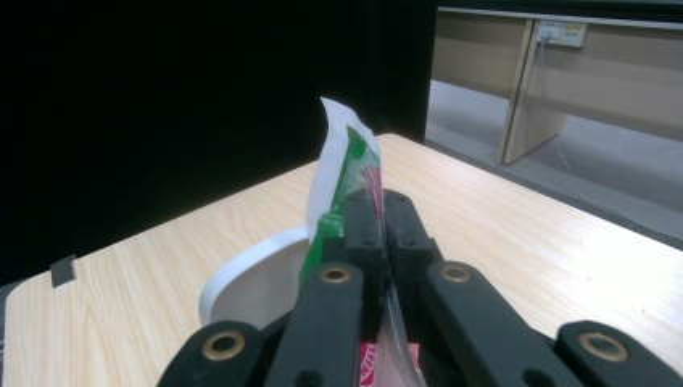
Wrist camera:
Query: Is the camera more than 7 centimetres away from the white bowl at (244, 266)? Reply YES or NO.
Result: YES.
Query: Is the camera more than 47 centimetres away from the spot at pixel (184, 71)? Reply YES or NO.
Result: YES.
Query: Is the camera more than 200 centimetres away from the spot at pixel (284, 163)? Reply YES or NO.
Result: NO.
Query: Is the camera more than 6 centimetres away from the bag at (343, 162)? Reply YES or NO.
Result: YES.
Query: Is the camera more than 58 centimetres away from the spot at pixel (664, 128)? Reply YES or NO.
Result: YES.
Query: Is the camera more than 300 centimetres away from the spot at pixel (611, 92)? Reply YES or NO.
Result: NO.
